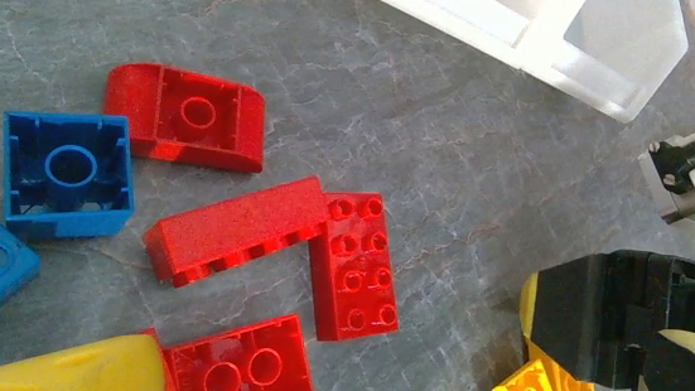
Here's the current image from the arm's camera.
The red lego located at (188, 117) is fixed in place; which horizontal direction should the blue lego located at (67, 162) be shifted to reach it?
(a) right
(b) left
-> (a)
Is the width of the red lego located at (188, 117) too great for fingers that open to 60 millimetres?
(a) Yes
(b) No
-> (b)
